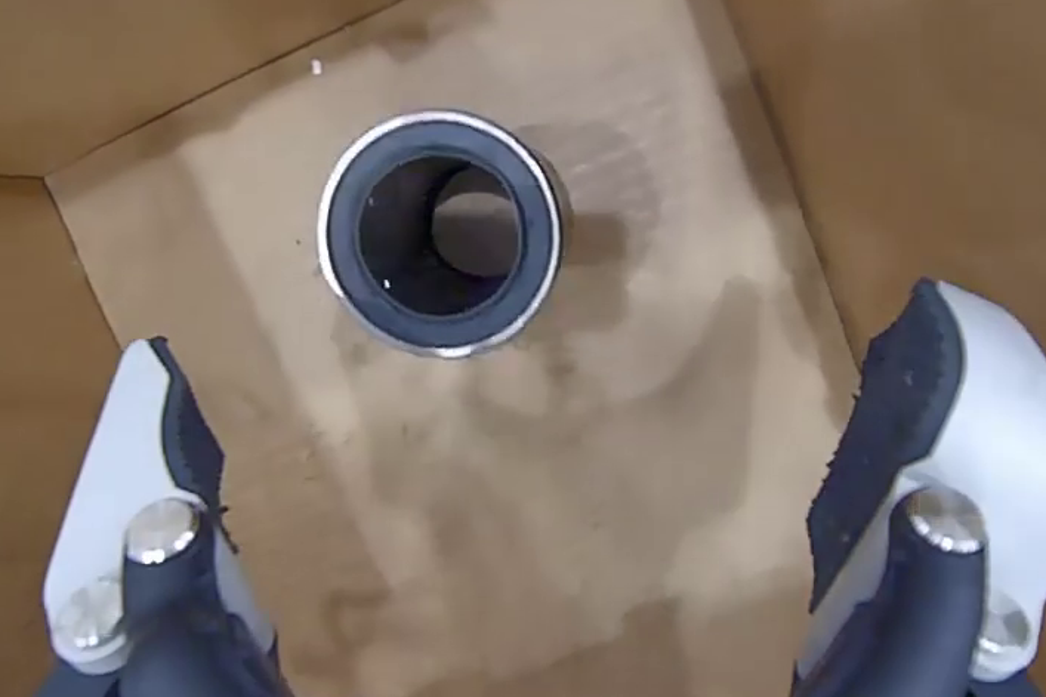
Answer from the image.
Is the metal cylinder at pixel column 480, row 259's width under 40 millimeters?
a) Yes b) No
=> b)
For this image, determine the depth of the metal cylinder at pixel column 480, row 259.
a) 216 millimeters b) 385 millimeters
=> a)
